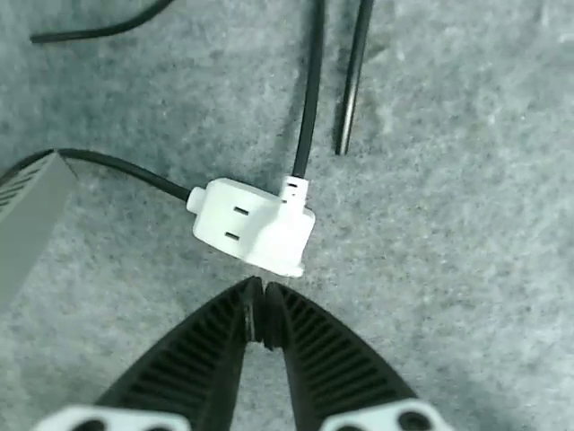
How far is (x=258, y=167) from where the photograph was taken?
0.605ft

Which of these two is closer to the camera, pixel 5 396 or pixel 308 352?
pixel 308 352

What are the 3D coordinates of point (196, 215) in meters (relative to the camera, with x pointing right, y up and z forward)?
(-0.048, 0.000, 0.194)

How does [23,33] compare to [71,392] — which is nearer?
[23,33]

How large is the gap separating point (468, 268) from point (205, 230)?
116 millimetres

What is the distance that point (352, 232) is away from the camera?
0.185m

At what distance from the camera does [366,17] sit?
15.8 centimetres

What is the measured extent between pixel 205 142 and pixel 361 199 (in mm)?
75

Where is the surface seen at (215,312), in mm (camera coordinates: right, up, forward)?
(-21, -26, 107)

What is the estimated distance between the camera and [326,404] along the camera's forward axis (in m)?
0.082

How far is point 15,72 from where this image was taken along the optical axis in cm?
19.4

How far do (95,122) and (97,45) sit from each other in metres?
0.035

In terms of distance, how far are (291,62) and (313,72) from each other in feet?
0.037

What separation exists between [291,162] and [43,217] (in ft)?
0.318

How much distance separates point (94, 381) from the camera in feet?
0.762

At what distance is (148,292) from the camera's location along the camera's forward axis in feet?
0.693

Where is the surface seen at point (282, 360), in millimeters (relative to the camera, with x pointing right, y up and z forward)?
(-7, -74, 207)

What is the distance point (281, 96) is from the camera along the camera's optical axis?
175 millimetres

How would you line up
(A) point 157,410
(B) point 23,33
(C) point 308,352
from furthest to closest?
(B) point 23,33 > (C) point 308,352 > (A) point 157,410

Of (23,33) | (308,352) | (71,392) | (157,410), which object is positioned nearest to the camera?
(157,410)

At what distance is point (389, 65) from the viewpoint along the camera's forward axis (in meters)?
0.165

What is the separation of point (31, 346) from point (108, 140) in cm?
13.2

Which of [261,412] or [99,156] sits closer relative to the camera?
[99,156]
